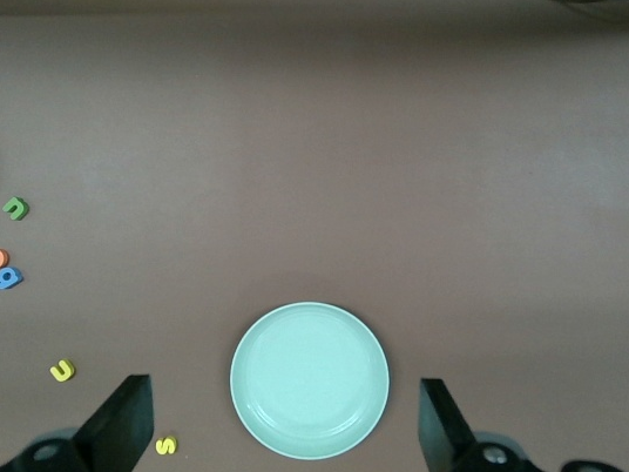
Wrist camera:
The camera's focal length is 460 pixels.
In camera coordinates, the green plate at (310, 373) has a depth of 58 centimetres.
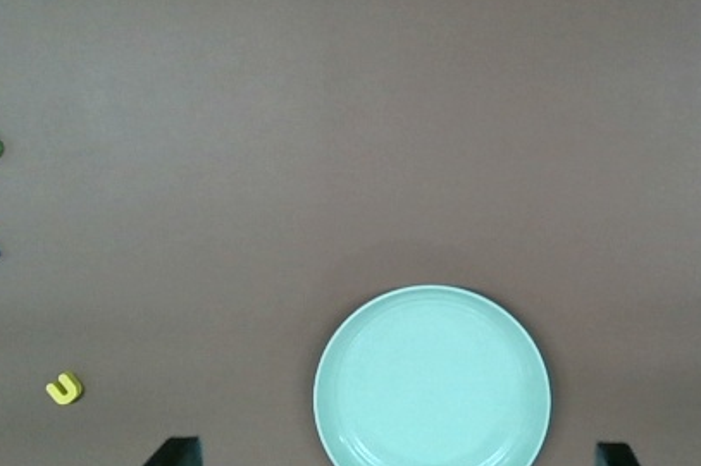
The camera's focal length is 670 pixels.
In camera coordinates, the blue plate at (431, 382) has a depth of 57 centimetres.
